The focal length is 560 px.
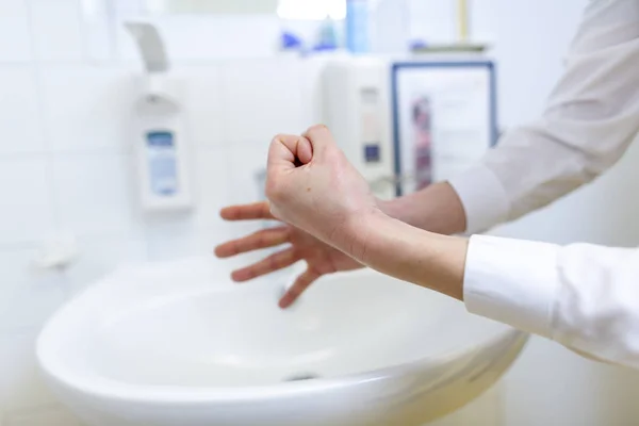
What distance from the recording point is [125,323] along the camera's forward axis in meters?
0.76

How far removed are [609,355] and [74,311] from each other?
0.60 meters

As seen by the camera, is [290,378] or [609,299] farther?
[290,378]

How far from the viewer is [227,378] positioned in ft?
2.57

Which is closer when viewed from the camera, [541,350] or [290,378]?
[290,378]

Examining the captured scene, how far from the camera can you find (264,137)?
3.08 ft

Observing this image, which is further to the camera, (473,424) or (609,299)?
(473,424)

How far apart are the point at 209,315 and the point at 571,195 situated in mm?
714

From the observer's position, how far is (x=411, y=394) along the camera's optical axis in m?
0.50

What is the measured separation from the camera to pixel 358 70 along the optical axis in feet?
2.87

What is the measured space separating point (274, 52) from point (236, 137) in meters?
0.16

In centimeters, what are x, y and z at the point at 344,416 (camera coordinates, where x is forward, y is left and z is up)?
(48, -2, -17)

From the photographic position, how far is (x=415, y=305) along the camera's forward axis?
841 millimetres

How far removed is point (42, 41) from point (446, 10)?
69 centimetres

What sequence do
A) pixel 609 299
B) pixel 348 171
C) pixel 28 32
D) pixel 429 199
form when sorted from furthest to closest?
pixel 28 32 → pixel 429 199 → pixel 348 171 → pixel 609 299

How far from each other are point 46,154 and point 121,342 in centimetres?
33

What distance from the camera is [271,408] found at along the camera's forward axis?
463 millimetres

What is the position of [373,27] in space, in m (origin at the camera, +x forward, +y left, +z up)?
(1.00, -0.10, 0.33)

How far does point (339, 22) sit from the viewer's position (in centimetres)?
98

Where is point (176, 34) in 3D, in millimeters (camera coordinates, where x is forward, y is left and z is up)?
(904, 229, 286)

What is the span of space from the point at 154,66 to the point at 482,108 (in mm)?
553

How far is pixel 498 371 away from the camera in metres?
0.58

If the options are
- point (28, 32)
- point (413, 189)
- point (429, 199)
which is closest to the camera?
point (429, 199)
